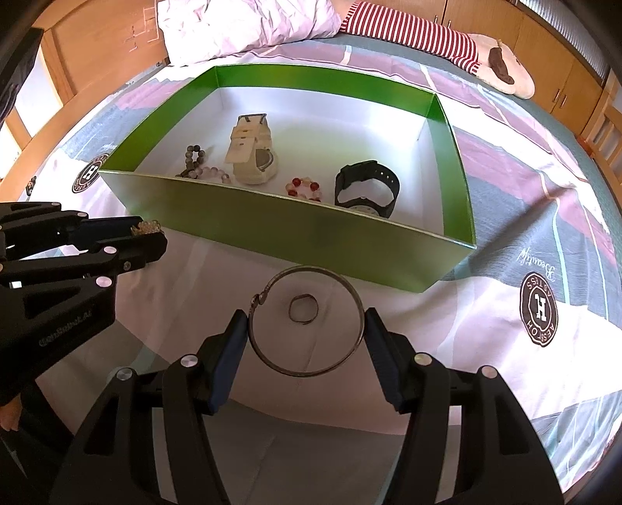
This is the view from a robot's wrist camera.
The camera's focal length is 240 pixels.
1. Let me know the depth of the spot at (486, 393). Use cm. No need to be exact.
Around 5 cm.
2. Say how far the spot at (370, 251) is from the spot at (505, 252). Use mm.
Best guess: 149 mm.
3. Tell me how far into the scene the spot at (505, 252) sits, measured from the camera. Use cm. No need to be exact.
It's roughly 16 cm from the lens.
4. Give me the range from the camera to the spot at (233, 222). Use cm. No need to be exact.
Close to 15 cm.
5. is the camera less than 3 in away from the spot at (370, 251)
No.
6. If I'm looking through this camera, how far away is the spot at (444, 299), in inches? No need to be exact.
I'd estimate 6 in.
